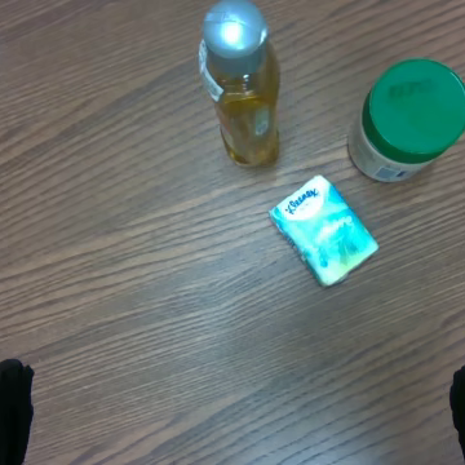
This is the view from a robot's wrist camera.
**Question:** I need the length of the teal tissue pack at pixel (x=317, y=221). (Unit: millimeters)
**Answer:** 72 millimeters

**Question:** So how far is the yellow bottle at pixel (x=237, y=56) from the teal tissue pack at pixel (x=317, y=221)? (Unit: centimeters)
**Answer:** 15.3 centimeters

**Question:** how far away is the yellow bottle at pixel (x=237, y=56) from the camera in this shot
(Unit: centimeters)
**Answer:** 20.2 centimeters

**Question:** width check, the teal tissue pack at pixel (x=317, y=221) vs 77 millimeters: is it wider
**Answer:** no

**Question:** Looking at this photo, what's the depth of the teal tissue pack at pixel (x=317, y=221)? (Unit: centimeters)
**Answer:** 32.1 centimeters

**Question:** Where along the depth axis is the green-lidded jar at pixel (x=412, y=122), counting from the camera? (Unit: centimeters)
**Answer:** 26.9 centimeters

